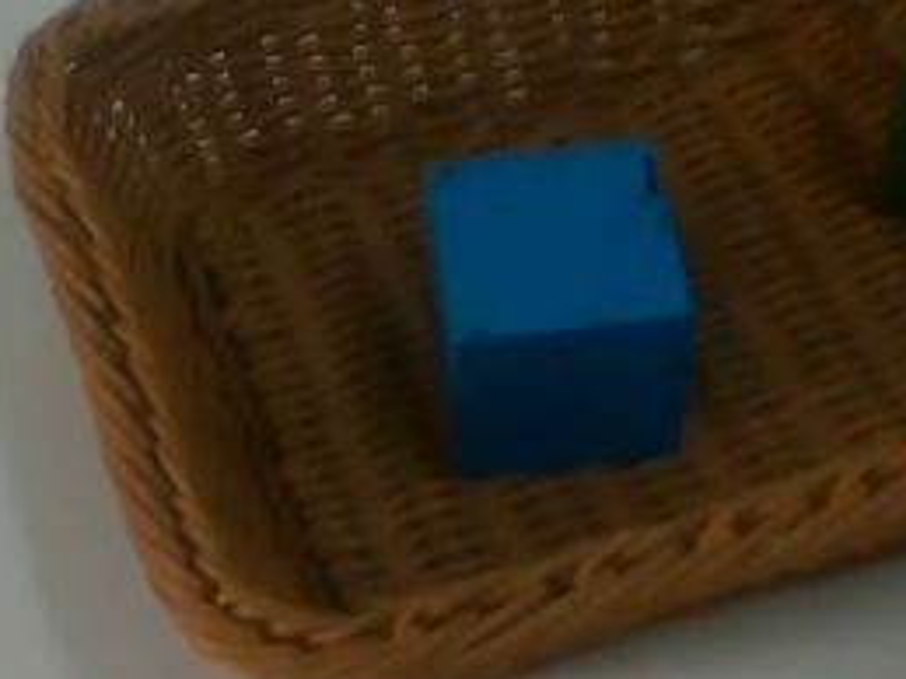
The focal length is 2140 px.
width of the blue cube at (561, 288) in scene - 5.0 cm.
